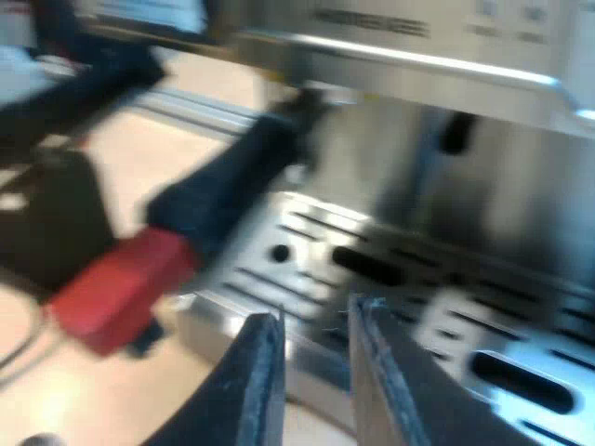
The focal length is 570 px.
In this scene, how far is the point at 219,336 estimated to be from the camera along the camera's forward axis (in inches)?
13.69

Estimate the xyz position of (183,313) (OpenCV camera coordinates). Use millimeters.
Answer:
(-76, 50, 356)

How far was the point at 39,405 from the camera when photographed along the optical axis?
38.5cm

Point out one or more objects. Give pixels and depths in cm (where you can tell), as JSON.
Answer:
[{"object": "drip tray", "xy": [390, 278], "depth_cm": 35.4}, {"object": "espresso machine", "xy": [418, 56]}]

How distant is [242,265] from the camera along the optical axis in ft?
1.242

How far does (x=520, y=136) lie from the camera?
0.985 ft

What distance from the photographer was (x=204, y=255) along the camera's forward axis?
0.219m

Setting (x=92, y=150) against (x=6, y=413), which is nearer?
(x=6, y=413)

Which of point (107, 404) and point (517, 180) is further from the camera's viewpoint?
point (107, 404)

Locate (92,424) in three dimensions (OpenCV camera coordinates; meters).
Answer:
(-0.138, 0.124, 0.371)

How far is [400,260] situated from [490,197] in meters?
0.068

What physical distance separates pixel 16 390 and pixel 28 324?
58 mm

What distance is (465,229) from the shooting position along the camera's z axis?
1.167 ft

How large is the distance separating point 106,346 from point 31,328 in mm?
284

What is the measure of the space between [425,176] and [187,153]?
0.318 m

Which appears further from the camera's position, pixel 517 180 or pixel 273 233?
pixel 273 233

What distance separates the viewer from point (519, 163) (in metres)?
0.310

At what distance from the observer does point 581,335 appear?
30.7 cm
